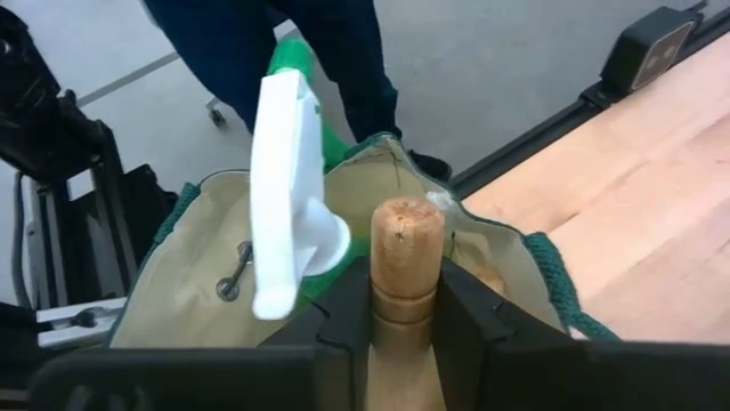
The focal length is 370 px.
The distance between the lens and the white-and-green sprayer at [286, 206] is 114 mm.
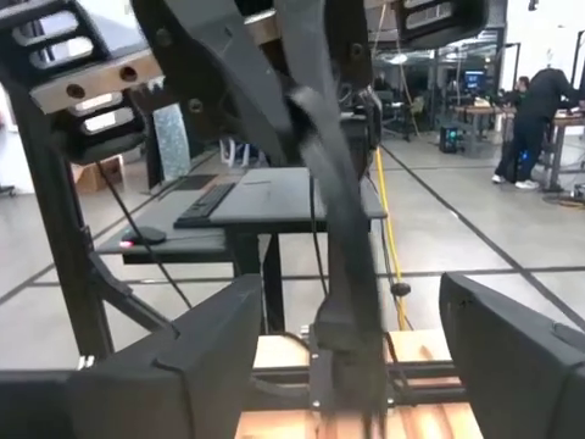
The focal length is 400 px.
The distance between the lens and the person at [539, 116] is 4151 mm.
